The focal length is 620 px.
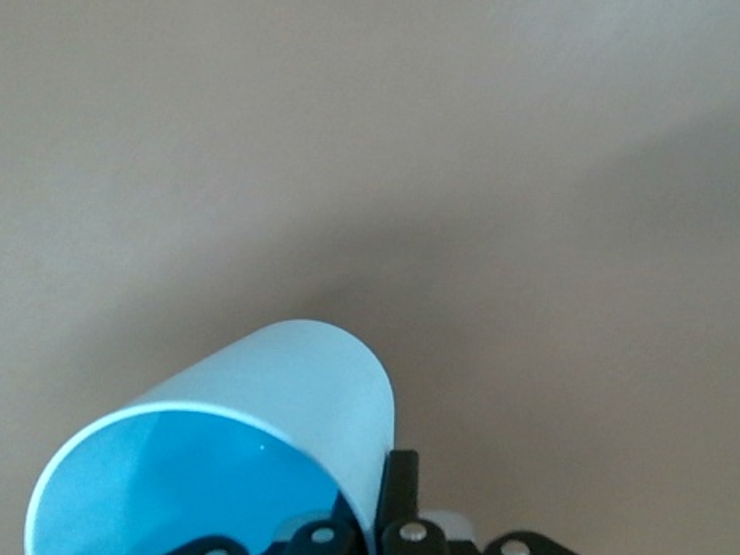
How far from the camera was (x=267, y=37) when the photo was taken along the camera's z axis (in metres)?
0.35

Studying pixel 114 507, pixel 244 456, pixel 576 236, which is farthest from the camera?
pixel 576 236

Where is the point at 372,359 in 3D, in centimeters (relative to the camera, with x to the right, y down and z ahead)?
(0.1, 2.6, 19.9)

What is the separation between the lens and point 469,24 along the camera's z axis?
1.108ft

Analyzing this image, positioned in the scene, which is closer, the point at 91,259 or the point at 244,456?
the point at 244,456

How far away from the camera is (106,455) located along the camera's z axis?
156 mm

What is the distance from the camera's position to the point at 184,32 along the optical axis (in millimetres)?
353

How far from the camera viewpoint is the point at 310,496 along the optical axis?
0.659ft

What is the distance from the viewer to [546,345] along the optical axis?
35.0 centimetres

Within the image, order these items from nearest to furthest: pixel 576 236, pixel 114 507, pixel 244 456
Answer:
pixel 114 507
pixel 244 456
pixel 576 236

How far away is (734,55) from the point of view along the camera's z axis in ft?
1.04

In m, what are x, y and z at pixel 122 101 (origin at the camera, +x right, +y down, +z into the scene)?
(-0.141, -0.101, 0.362)

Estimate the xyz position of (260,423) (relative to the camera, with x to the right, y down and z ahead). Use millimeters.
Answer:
(-21, 28, 123)

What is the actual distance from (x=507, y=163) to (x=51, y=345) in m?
0.29

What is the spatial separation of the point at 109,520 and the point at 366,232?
222 mm

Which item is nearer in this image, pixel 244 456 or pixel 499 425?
pixel 244 456

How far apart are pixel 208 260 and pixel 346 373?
0.727ft

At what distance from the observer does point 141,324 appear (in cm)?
38.1

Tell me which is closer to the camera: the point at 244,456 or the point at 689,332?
the point at 244,456

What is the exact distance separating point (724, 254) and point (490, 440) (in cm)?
17.3

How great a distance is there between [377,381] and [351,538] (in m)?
0.07

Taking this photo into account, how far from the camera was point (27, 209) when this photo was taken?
0.38 meters

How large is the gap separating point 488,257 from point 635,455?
14.9 cm
